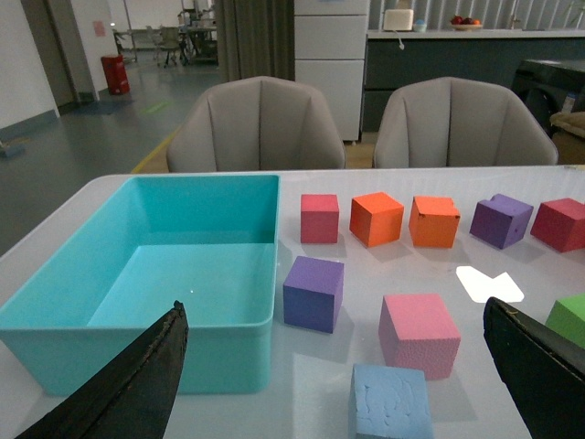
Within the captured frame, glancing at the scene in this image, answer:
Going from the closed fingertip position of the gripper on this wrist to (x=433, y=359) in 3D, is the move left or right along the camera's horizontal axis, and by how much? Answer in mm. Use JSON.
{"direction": "right", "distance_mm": 126}

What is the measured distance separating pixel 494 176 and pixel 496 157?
242 mm

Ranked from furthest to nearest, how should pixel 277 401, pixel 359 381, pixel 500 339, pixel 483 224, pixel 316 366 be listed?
1. pixel 483 224
2. pixel 316 366
3. pixel 277 401
4. pixel 359 381
5. pixel 500 339

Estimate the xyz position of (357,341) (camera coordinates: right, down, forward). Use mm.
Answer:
(74, 131, 410)

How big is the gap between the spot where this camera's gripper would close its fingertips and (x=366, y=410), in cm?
21.5

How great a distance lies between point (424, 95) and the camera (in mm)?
1025

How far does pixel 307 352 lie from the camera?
39.7 centimetres

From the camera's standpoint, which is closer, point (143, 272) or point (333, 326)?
point (333, 326)

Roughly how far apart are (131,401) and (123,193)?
20.40 inches

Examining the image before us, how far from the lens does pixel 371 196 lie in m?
0.588

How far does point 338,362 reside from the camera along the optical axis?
386 millimetres

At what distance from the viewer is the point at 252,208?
58.8cm

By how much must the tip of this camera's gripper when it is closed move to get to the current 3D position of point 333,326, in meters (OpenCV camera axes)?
(0.037, 0.092, 0.308)

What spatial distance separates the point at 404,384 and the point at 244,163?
2.694 ft

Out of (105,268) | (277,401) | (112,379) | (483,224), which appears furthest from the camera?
(483,224)

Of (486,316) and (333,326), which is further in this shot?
(333,326)

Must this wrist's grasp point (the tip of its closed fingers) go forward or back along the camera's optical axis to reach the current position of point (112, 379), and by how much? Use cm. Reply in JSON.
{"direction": "back", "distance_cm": 3.0}

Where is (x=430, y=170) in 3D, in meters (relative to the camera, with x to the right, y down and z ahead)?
(0.322, -0.127, 0.850)

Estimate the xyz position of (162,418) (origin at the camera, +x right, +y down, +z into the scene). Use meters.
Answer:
(-0.030, 0.045, 0.084)

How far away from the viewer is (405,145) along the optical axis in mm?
1012

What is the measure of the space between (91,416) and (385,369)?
28.1 cm

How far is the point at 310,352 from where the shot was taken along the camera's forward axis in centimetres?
39.7

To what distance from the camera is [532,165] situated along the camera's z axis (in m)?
0.941

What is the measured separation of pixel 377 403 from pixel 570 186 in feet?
2.478

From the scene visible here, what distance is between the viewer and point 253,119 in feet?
3.290

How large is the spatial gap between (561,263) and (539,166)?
43.4cm

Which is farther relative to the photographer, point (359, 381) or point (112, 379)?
point (359, 381)
